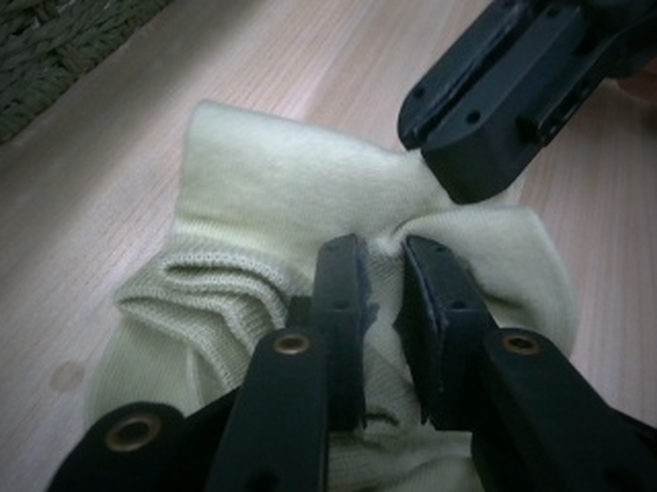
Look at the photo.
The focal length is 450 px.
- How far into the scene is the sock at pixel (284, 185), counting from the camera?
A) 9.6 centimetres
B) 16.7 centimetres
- A)
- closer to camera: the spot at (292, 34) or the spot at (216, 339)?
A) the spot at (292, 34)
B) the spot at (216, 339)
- B)
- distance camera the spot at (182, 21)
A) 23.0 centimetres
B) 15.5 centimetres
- B)
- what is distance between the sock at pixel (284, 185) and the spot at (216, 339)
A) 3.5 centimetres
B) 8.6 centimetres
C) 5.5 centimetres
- A)
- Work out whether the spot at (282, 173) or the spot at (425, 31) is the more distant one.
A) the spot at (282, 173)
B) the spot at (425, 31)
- B)
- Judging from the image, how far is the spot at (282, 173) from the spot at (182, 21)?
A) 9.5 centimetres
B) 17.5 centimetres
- A)
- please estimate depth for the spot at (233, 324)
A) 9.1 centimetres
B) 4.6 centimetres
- A)
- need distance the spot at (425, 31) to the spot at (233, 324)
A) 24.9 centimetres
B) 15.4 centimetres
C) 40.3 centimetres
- B)
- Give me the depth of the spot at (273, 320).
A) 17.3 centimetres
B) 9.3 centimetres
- B)
